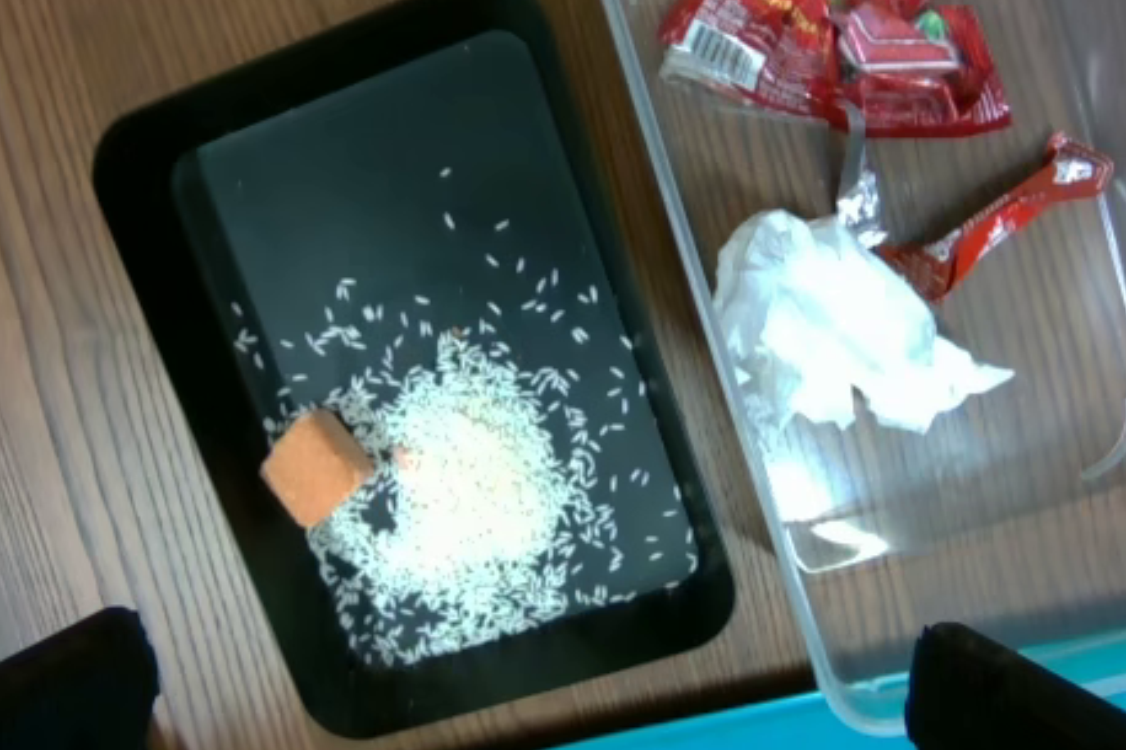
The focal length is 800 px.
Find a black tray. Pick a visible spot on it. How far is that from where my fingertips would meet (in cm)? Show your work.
Where the fingertips would meet: at (526, 654), depth ≈ 9.5 cm
Black tray: at (227, 279), depth ≈ 34.6 cm
Ahead = object depth − fingertip depth = 34.6 − 9.5 = 25.1 cm
Right of the fingertips ≈ -13.2 cm
Down from the fingertips ≈ -7.4 cm
Distance = √(ahead² + right² + down²) = √(25.1² + (-13.2)² + (-7.4)²) = 29.3 cm
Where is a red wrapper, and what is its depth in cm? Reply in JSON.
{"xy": [1075, 173], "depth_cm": 29.7}
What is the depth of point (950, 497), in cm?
33.5
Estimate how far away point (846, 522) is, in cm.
34.1
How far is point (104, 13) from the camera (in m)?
0.336
